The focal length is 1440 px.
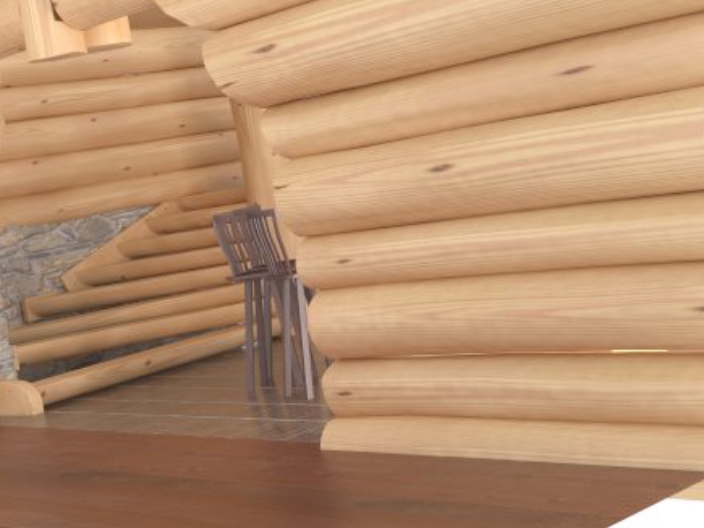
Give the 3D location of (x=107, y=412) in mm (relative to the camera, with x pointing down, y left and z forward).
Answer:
(1103, 1832, 10886)

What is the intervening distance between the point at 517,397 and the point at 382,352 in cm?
100

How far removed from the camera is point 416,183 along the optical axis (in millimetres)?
7286

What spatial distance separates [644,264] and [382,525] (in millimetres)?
1649

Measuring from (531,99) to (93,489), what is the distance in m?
3.34

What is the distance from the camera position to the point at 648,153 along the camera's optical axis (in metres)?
6.21

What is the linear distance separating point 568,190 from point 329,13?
1.76 m

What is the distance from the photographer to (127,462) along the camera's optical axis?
877 cm

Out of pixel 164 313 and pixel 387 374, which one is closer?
pixel 387 374

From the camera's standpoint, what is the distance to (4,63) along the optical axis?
1315 centimetres

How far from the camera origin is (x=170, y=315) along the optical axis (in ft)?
43.5

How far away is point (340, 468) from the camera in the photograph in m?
7.56

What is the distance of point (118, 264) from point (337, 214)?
6.27 m

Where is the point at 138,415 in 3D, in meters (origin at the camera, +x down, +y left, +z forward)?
(1.08, 1.54, 10.48)

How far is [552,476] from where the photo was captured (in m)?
6.62

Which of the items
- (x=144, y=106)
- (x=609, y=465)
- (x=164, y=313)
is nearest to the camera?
(x=609, y=465)

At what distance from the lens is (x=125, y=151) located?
46.2 ft

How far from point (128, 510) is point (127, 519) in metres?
0.18

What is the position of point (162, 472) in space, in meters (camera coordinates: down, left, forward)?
(1.18, 1.08, 8.29)

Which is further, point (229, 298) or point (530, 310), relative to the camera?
point (229, 298)

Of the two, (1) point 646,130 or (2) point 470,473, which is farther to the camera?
(2) point 470,473

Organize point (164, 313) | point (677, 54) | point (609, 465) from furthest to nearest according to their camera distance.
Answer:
point (164, 313)
point (609, 465)
point (677, 54)

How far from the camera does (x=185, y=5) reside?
336 inches
